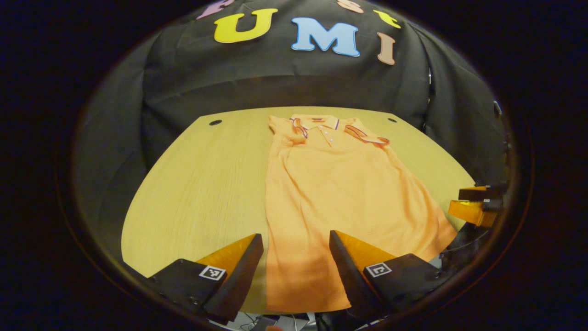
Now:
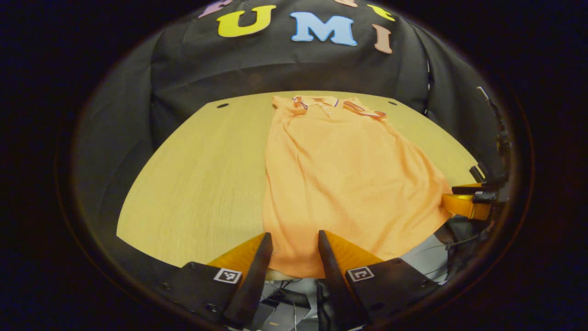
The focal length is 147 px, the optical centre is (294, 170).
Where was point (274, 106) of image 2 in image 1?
[272, 130]
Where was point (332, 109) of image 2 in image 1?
[333, 133]
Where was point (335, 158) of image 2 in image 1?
[338, 203]
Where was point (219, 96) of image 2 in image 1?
[213, 109]
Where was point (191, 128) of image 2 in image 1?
[182, 151]
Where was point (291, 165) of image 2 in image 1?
[292, 213]
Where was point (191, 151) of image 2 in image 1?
[183, 184]
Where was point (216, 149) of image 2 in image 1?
[210, 186]
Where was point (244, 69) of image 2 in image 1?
[239, 81]
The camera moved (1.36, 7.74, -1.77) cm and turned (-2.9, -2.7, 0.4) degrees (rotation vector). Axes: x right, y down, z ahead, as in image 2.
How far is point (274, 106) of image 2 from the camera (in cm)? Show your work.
Match in image 1: (272, 130)
Lens distortion: too large to triangulate
Depth by eye ~ 48.2 cm
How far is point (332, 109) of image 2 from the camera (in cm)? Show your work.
Match in image 1: (333, 133)
Lens distortion: too large to triangulate
Depth by eye ~ 44.2 cm
